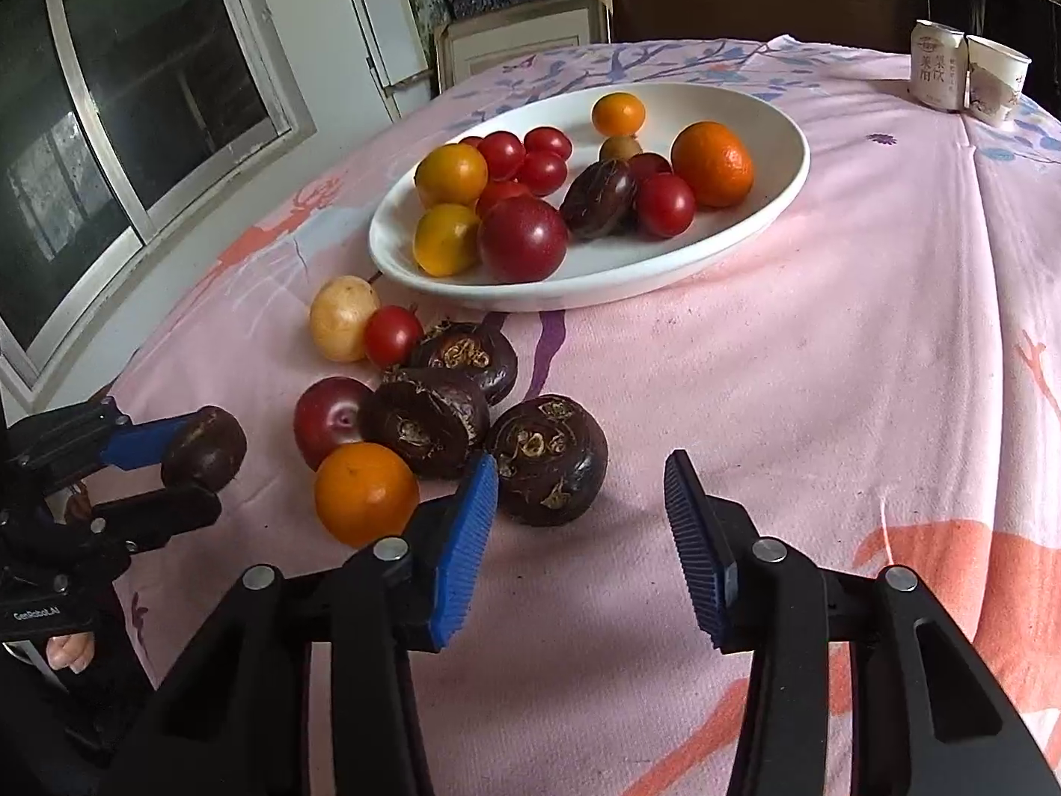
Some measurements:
Sweeping your gaze down the frame from its upper edge, which would you notice first, the dark fruit at column 548, row 445 or the red tomato at column 664, row 202? -> The red tomato
If the dark fruit at column 548, row 445 were put where the red tomato at column 664, row 202 is and the red tomato at column 664, row 202 where the dark fruit at column 548, row 445 is, would the red tomato at column 664, row 202 be moving away from the camera? -> No
In a depth map where nearer surfaces are rendered brighter, which of the red tomato at column 664, row 202 or the dark fruit at column 548, row 445 would appear darker? -> The red tomato
